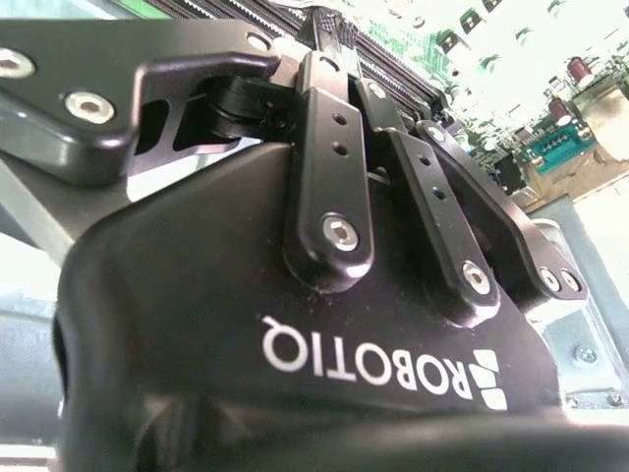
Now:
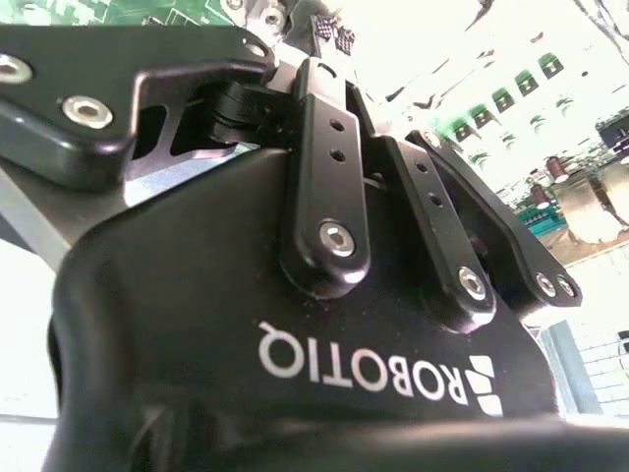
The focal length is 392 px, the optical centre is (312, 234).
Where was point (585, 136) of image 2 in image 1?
[612, 26]
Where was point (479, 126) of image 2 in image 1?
[489, 11]
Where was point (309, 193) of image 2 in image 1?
moved
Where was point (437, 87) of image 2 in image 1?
out of view
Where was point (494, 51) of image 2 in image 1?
out of view
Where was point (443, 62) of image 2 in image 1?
out of view
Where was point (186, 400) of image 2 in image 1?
on the gripper
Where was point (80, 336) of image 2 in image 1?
on the gripper
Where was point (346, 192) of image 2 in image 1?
moved
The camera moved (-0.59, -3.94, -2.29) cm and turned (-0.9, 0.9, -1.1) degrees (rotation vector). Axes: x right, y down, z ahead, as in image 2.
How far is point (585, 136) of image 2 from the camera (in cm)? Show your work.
Same point in image 1: (612, 26)
Lens distortion: small
With the camera's turn undone = (612, 26) rotated by (0.9, -0.9, 1.1) degrees = (609, 26)
Shift in y = 26 - 136 = -110 px
Pixels from centre = 26 - 234 = -208 px
Depth = (focal length · move down - pixels from centre · move ahead) / shift = (392 · (-3.94) - (-208) · (-2.29)) / (-110) = (-1544.48 - 476.32) / (-110) = -2020.8 / (-110) = 18.4 cm
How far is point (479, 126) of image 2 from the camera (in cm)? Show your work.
Same point in image 1: (489, 11)
Lens distortion: small
With the camera's turn undone = (489, 11) rotated by (0.9, -0.9, 1.1) degrees = (487, 8)
Shift in y = 8 - 126 = -118 px
Pixels from centre = 8 - 234 = -226 px
Depth = (focal length · move down - pixels from centre · move ahead) / shift = (392 · (-3.94) - (-226) · (-2.29)) / (-118) = (-1544.48 - 517.54) / (-118) = -2062.02 / (-118) = 17.5 cm
